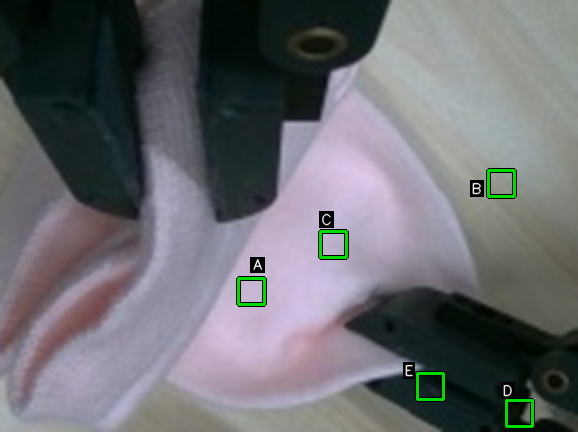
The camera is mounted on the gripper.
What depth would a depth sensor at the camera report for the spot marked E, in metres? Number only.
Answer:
0.166
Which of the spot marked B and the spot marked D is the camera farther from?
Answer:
spot marked B
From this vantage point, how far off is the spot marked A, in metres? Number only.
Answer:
0.170
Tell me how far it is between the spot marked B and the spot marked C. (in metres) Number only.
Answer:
0.053
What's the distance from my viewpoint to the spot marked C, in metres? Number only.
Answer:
0.174
